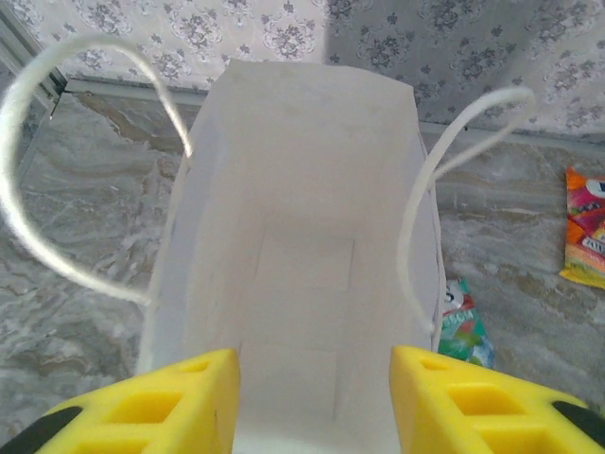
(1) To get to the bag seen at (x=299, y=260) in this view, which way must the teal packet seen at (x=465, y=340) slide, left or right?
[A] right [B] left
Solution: B
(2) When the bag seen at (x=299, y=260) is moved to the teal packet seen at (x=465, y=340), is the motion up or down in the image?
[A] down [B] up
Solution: A
